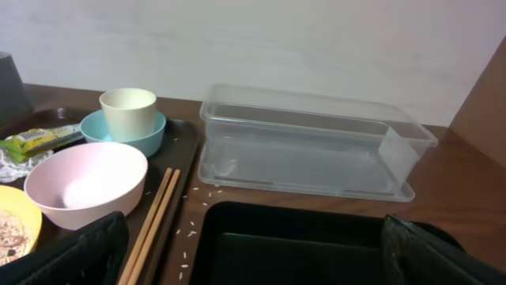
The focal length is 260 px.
| depth of the light blue bowl at column 93, row 130 | 0.380 m |
| the dark brown serving tray at column 175, row 155 distance from fingertips | 0.333 m |
| the light blue bowl at column 93, row 130 sideways distance from gripper | left by 0.236 m |
